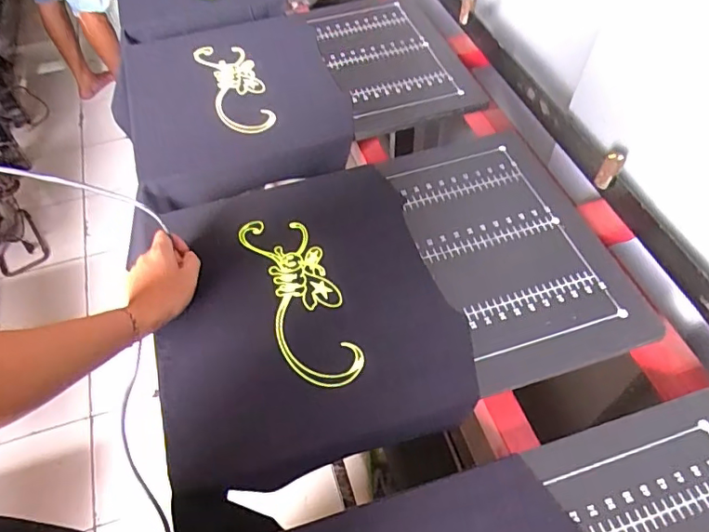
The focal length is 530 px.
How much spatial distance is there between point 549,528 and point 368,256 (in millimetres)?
393

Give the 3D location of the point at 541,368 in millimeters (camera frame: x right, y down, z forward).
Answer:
(222, 122, 631)

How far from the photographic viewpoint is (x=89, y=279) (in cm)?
212.4

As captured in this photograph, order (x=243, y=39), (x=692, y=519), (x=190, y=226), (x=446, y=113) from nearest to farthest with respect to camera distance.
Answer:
(x=692, y=519), (x=190, y=226), (x=446, y=113), (x=243, y=39)

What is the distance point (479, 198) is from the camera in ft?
2.628

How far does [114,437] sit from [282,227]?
116.0cm

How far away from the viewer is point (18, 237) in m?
2.053

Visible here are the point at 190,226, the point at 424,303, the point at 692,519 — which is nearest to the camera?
the point at 692,519

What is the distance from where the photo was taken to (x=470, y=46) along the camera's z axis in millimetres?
1126

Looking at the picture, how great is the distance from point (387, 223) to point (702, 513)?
0.494 meters

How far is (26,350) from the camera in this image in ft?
1.659

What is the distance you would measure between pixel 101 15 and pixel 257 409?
2.485 meters

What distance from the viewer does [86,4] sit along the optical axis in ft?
7.706

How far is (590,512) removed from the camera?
1.738 feet

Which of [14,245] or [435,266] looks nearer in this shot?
[435,266]

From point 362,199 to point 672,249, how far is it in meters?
0.422

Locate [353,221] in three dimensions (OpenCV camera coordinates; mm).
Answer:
(-1, -65, 784)

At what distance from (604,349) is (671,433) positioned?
0.373ft

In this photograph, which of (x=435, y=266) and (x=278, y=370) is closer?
(x=278, y=370)

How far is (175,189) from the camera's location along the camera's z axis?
2.936ft

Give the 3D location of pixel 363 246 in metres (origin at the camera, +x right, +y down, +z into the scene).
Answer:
(0.013, -0.027, 0.758)

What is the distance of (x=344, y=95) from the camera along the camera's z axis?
100.7cm

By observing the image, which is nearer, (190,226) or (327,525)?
(327,525)
